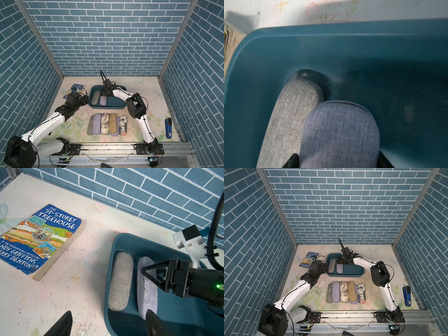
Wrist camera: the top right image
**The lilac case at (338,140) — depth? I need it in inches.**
2.9 inches

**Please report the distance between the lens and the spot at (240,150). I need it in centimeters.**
12.0 centimeters

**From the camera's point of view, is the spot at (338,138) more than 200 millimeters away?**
no

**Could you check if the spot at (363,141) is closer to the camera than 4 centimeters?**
no

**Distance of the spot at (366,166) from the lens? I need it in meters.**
0.071 meters

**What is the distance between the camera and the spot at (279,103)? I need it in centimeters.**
12.5 centimeters

